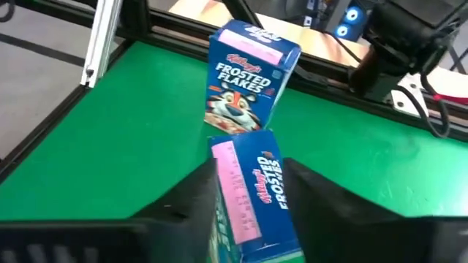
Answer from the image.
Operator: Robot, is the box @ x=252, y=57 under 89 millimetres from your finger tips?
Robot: No.
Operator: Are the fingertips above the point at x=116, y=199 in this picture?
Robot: Yes.
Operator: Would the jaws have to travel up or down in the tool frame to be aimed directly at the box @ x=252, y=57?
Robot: Up.
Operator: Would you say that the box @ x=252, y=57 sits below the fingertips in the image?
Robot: No.
